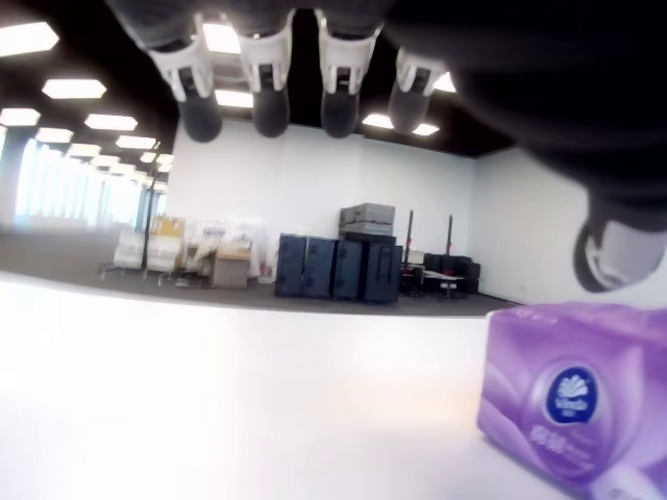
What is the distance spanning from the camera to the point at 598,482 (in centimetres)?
10.3

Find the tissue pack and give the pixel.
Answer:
(577, 400)
